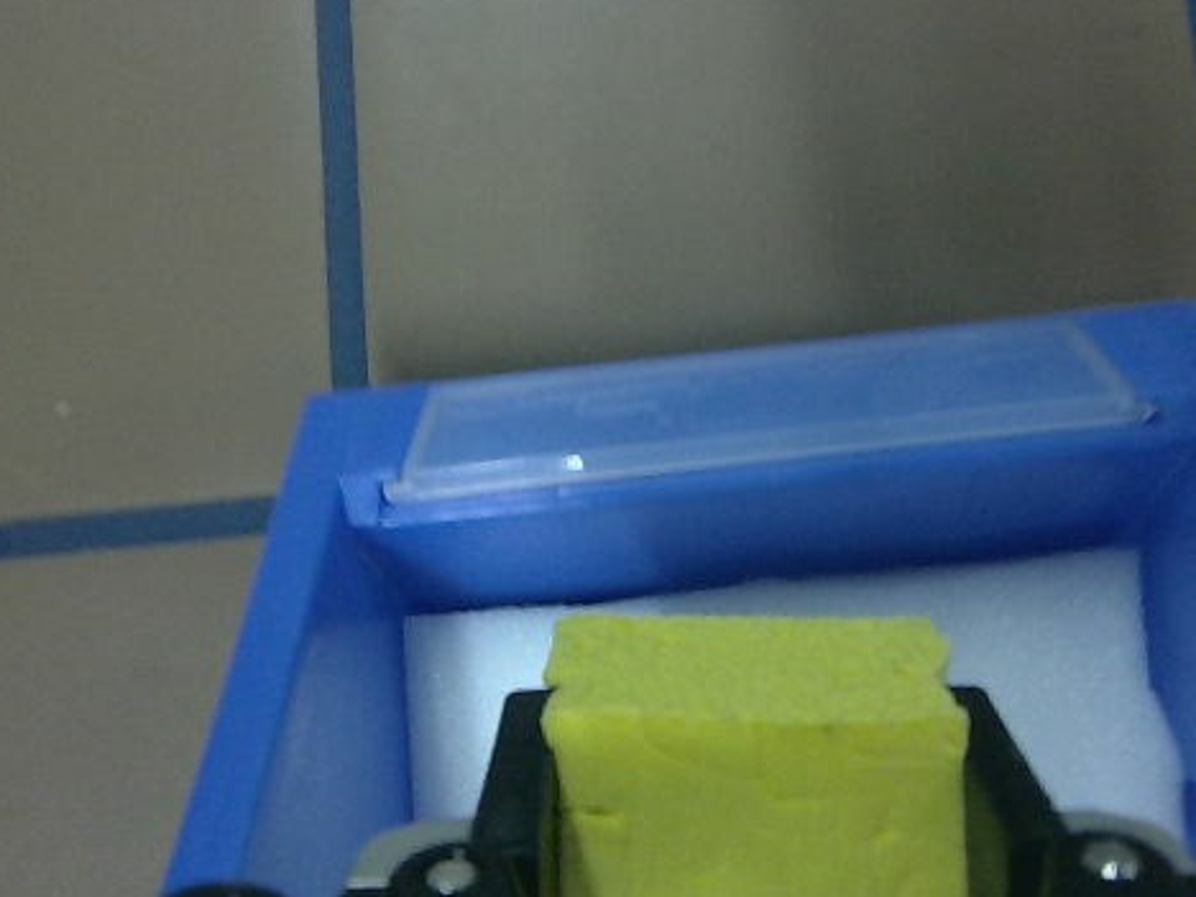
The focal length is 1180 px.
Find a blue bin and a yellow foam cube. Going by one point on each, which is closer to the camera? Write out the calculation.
Blue bin: pixel (1079, 430), depth ~ 23.7 cm
Yellow foam cube: pixel (760, 770), depth ~ 13.3 cm
Comparison: 13.3 < 23.7
Closer: yellow foam cube
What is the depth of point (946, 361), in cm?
25.8
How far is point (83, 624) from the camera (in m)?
0.30
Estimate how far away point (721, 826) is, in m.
0.13
